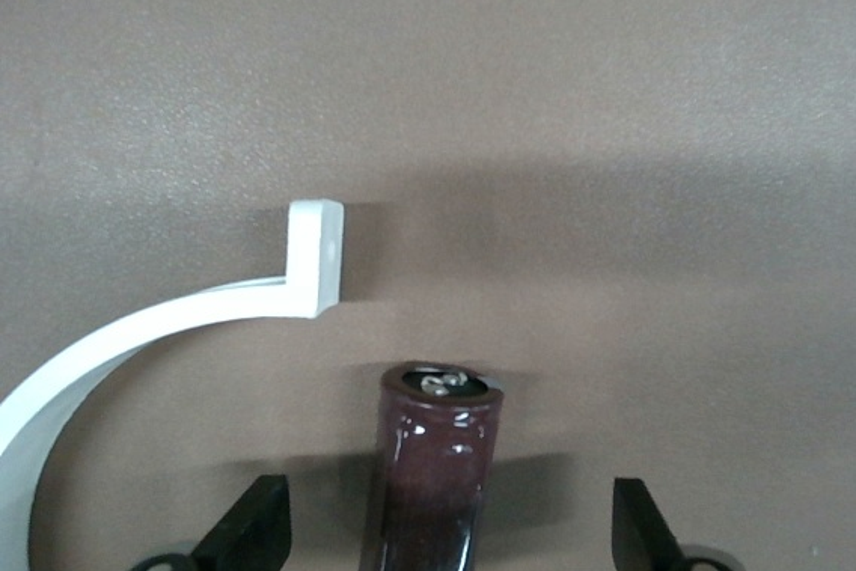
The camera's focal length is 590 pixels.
Prompt: To crop this photo so the dark brown electrolytic capacitor stays in but the white C-shaped clip is cut off, which side should I trim from, left or right?
Response: left

Prompt: If the dark brown electrolytic capacitor slid into the white C-shaped clip, which way would the white C-shaped clip get knocked from the camera's view, left or right?
Response: left

